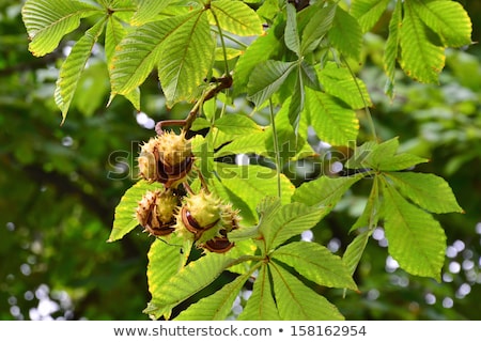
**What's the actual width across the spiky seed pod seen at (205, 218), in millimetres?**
Roughly 50 mm

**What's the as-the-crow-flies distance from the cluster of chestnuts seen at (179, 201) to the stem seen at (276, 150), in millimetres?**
Roughly 96 mm

